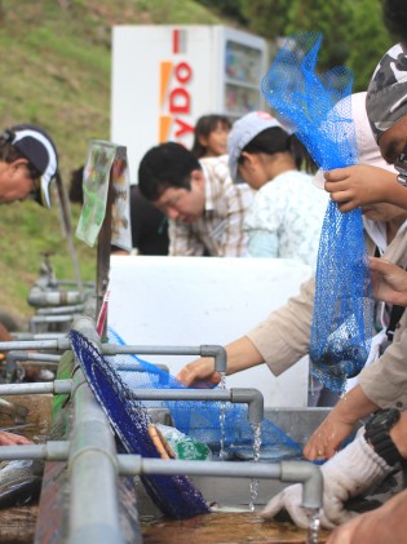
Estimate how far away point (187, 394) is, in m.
2.715
